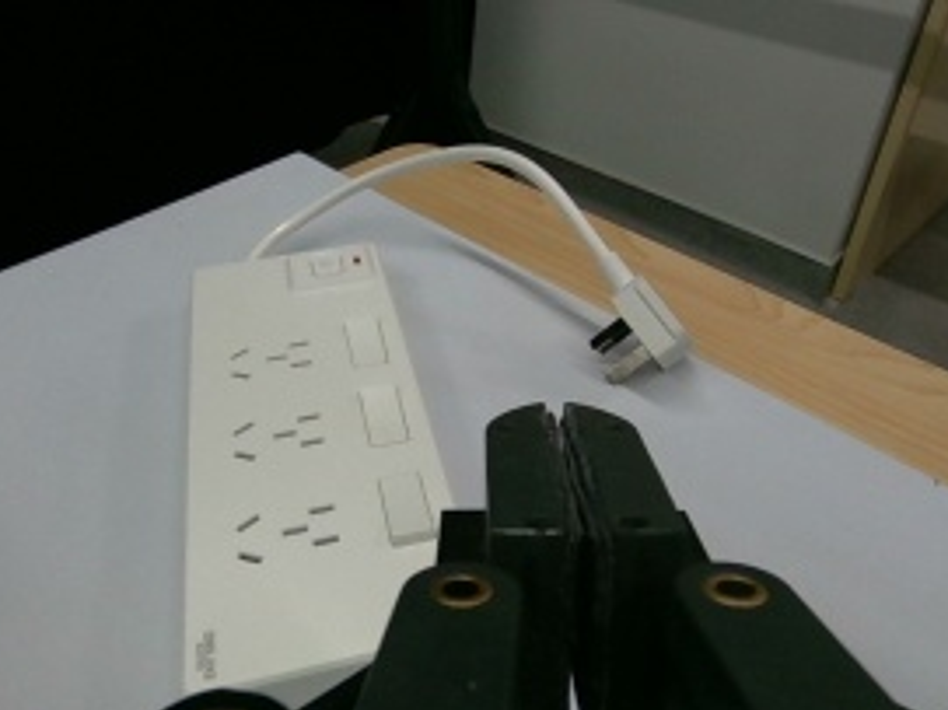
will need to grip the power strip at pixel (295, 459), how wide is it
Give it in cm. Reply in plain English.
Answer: From the image, the width of the power strip at pixel (295, 459) is estimated at 8.6 centimetres.
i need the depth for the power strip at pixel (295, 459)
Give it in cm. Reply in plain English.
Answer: In camera coordinates, the power strip at pixel (295, 459) has a depth of 25.9 centimetres.
